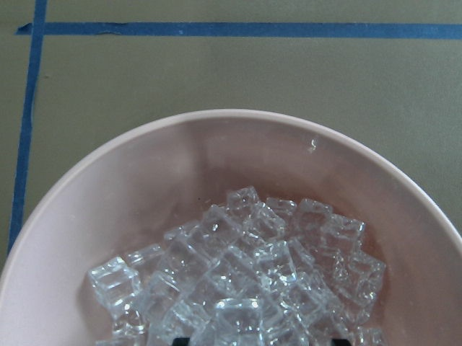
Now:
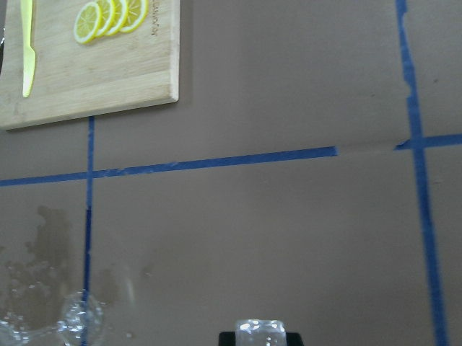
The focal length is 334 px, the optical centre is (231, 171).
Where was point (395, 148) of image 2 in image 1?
[16, 31]
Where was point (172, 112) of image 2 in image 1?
out of view
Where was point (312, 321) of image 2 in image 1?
out of view
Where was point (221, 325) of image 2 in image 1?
out of view
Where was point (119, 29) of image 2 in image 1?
out of view
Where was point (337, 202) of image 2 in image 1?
out of view
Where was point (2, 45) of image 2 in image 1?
out of view
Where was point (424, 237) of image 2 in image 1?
[22, 139]
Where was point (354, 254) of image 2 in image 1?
out of view
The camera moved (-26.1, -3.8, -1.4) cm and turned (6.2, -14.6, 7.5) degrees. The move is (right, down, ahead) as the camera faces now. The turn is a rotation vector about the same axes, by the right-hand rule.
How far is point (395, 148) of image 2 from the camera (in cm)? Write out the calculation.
In image 1: (16, 31)
Lens distortion: small
Corrected for the turn = (16, 31) rotated by (-6.2, 14.6, -7.5) degrees = (115, 105)
Parallax in x = 115 − 395 = -280 px
Pixels from centre = 115 − 231 = -116 px
Depth = (focal length × move right − pixels from centre × move ahead) / parallax = (334 × (-26.1) − (-116) × (-1.4)) / (-280) = (-8717.4 − 162.4) / (-280) = -8879.8 / (-280) = 31.7 cm
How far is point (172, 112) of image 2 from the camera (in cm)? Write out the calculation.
In image 1: out of view, so can't triangulate
Depth by eye ≈ 41.7 cm
